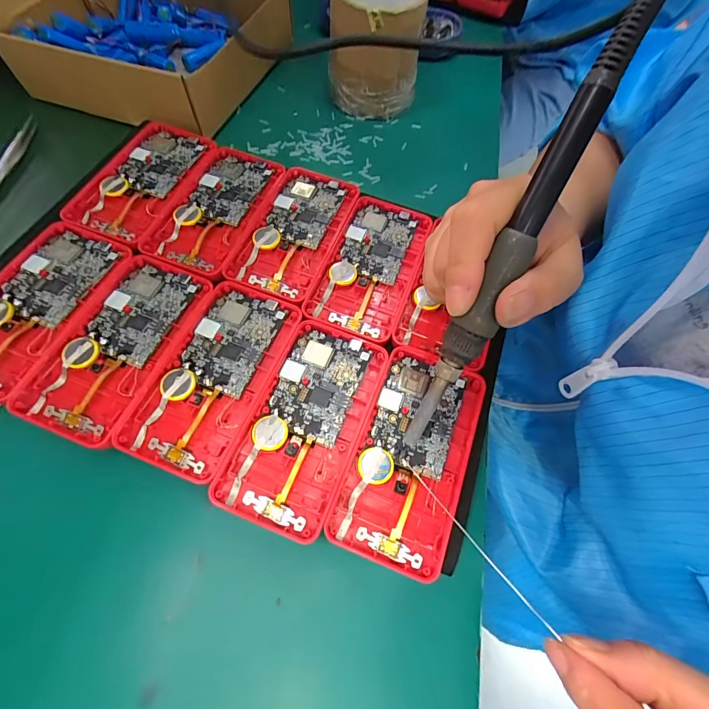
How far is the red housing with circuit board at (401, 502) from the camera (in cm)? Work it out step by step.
Edge pixels: (470, 370), (392, 570)
True size ~ 12.3 cm
Size in pixels = sqrt((470 - 392)**2 + (570 - 370)**2) = 215 px
Focal length ~ 380 px
Distance = focal length * true size / size in pixels = 380 * 12.3 / 215 = 21.7 cm
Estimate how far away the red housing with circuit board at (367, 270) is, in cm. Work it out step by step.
Edge pixels: (397, 205), (343, 328)
True size ~ 9.8 cm
Size in pixels = sqrt((397 - 343)**2 + (328 - 205)**2) = 134 px
Distance = focal length * true size / size in pixels = 380 * 9.8 / 134 = 27.8 cm
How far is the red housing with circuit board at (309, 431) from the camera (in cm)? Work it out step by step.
Edge pixels: (346, 331), (260, 526)
True size ~ 12.3 cm
Size in pixels = sqrt((346 - 260)**2 + (526 - 331)**2) = 213 px
Distance = focal length * true size / size in pixels = 380 * 12.3 / 213 = 21.9 cm
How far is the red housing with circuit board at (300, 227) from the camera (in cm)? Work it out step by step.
Edge pixels: (329, 177), (261, 289)
True size ~ 9.8 cm
Size in pixels = sqrt((329 - 261)**2 + (289 - 177)**2) = 131 px
Distance = focal length * true size / size in pixels = 380 * 9.8 / 131 = 28.4 cm
